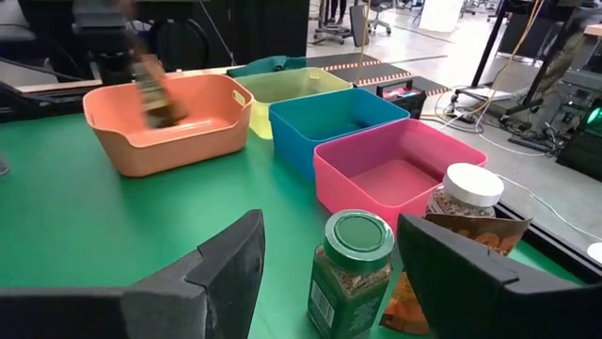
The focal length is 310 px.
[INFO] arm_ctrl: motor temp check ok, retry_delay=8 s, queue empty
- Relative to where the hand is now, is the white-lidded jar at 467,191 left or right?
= right
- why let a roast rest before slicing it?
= Resting helps the meat hold on to more of its juices when you cut it.
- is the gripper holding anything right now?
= It doesn't look like it; the jaws are open with a green-lidded jar between them.
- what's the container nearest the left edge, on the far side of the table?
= It's an orange plastic bin.
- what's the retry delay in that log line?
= 8 s
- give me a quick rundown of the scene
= A green tabletop has a row of colored plastic bins, with a couple of jars and a brown packet closer to the camera. Something blurry is over one of the bins, and there's an open room with chairs and cables in the background.
